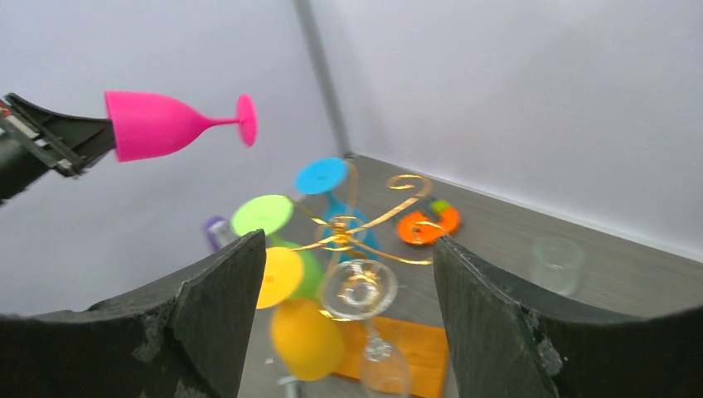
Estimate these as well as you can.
### Give the depth of the spot at pixel (272,344) relative to the camera. [centimetres]
70.4 cm.

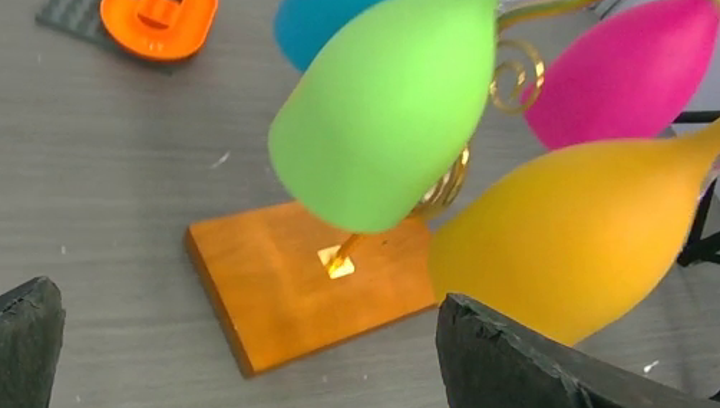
### Give the depth of the spot at pixel (453,279) relative to the camera. [centimetres]
28.3 cm.

